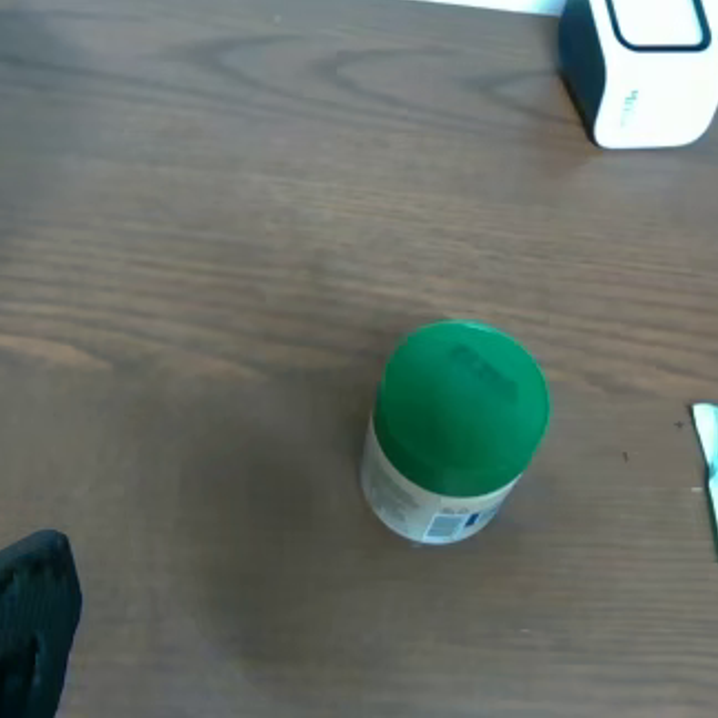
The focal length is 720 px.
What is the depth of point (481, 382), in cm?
27.4
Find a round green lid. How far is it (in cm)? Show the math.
Location: (464, 395)
Edges: (421, 487), (500, 330)
Apparent size = √((500 − 421)² + (487 − 330)²) = 176 px
Real size ≈ 6.9 cm
Depth = focal length × real size / apparent size = 720 × 6.9 / 176 = 28.2 cm
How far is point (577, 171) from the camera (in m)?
0.48
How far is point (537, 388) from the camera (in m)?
0.28
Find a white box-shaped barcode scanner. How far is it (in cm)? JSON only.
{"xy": [641, 52], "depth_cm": 45.7}
